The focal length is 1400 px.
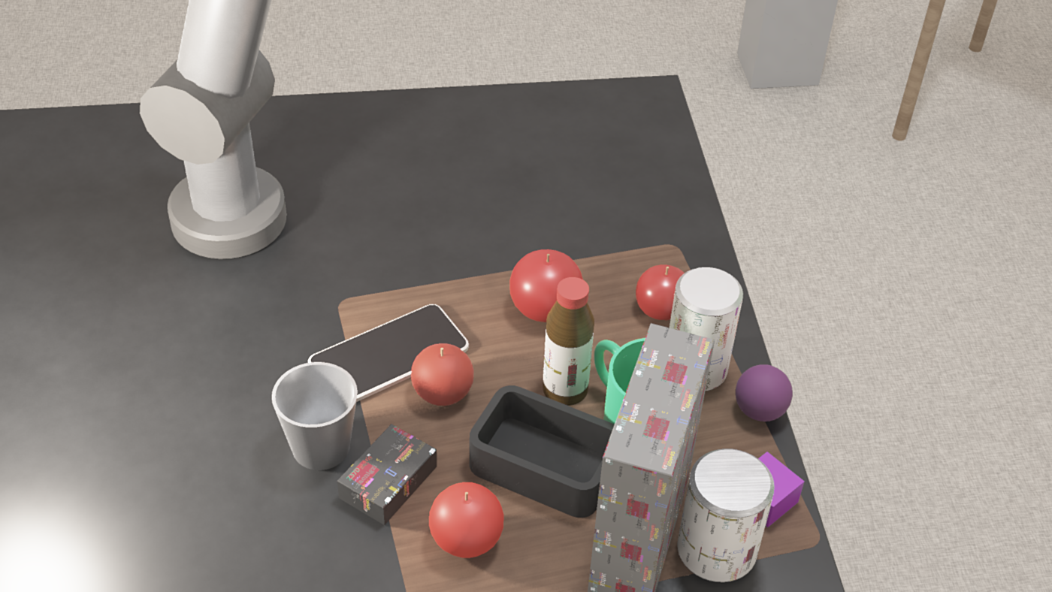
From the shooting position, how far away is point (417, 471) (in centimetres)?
132.5

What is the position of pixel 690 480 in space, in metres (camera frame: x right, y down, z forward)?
(0.144, 0.162, 1.228)

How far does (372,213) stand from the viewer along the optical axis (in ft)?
5.283

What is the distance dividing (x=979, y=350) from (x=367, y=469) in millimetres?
1454

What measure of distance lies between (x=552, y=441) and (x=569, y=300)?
154 millimetres

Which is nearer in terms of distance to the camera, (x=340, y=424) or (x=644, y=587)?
(x=644, y=587)

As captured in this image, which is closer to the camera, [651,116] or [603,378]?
[603,378]

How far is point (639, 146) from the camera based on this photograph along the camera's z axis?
1708 millimetres

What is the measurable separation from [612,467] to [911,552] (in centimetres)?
117.1

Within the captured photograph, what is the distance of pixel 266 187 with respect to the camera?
1.584 meters

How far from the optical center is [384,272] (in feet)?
5.070

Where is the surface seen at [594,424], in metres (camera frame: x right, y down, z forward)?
(0.066, 0.123, 1.349)

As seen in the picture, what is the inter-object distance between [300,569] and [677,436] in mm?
384

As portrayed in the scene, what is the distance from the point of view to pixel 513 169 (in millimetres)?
1671

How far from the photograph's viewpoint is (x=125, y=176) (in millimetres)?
1642

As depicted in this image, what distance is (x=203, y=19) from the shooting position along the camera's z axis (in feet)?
4.400

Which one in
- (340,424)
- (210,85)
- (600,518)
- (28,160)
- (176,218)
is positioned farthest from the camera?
(28,160)

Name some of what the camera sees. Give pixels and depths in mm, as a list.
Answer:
- bottle (569, 343): 1353 mm
- box (648, 461): 1113 mm
